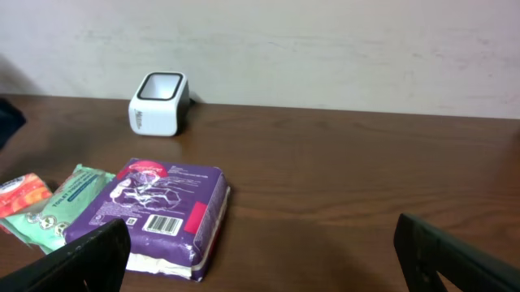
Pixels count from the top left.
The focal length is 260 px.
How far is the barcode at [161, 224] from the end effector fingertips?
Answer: I estimate 16.8 cm.
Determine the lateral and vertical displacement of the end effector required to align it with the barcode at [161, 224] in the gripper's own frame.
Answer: Aligning the claw with the barcode at [161, 224] in the gripper's frame takes 8.7 cm left and 9.1 cm down.
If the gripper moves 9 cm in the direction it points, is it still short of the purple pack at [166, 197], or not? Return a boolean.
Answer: True
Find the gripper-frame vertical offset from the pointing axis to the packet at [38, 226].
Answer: For the arm to point straight at the packet at [38, 226], its up/down shift in gripper coordinates is 10.6 cm down.
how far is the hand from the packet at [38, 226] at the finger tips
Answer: The fingertips are 26.9 cm from the packet at [38, 226].
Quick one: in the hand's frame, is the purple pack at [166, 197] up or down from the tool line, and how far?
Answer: The up/down move of the end effector in its own frame that lines it up with the purple pack at [166, 197] is 8.5 cm down.
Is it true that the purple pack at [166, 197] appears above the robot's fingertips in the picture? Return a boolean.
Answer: True.
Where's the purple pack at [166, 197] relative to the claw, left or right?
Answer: It's left for the purple pack at [166, 197].
